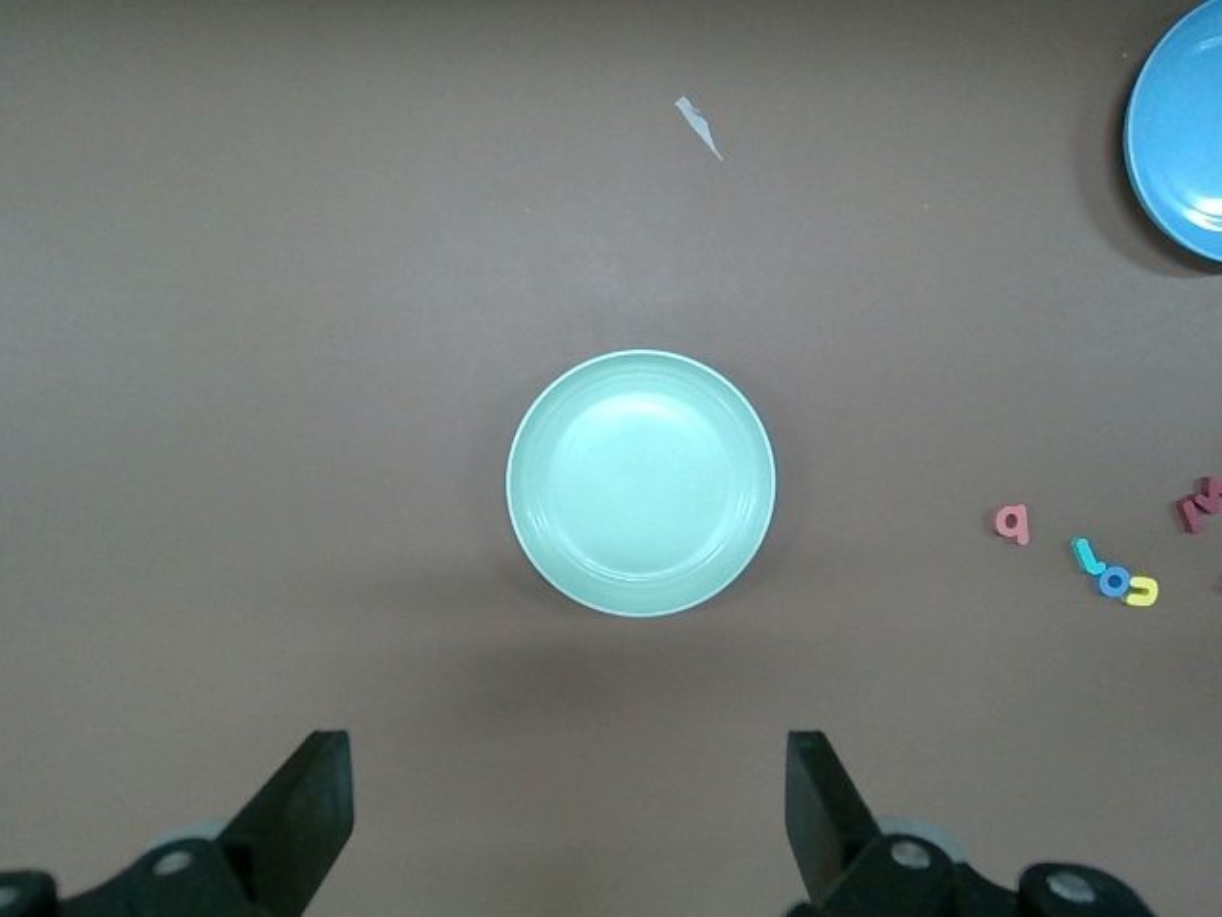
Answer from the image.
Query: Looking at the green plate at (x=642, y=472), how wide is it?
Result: ~196 mm.
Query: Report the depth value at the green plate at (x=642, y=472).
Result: ~562 mm.
